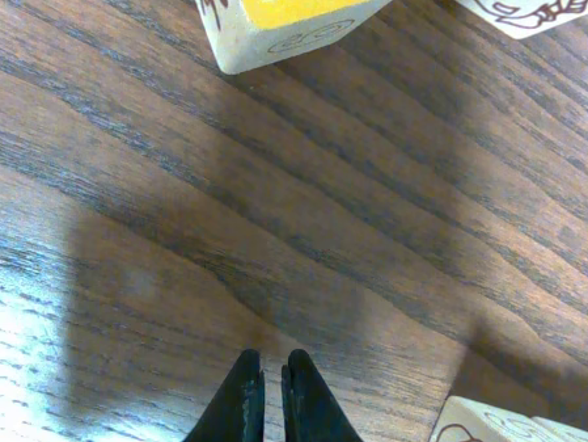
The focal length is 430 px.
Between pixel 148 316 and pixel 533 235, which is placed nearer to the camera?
pixel 148 316

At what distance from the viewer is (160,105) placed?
89mm

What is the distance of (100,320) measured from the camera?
9.0cm

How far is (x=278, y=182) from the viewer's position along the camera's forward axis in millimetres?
99

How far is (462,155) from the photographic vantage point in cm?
11.3

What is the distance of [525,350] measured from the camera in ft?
0.411

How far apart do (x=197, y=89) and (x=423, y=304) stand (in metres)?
0.078

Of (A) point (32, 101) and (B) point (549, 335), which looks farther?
(B) point (549, 335)

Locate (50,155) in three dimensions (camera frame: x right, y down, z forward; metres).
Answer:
(-0.050, -0.013, 0.084)

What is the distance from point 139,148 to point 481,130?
86 mm

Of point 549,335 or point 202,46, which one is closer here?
point 202,46

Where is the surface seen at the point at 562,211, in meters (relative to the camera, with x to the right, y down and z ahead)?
(0.076, -0.003, 0.124)

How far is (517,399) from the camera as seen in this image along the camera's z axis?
12.6 centimetres

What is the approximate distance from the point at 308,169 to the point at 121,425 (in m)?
0.072

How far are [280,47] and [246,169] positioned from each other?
0.027m

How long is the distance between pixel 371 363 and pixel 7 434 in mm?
85

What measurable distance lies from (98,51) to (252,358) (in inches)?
2.78

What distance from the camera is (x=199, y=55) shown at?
9.1cm

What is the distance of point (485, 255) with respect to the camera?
11.8 centimetres

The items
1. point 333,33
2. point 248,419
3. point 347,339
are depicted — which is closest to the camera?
point 248,419

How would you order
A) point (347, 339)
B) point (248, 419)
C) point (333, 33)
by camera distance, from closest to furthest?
1. point (248, 419)
2. point (333, 33)
3. point (347, 339)

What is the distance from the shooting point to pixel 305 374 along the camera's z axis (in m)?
0.079

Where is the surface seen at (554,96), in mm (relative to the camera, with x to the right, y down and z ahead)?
(71, -34, 119)
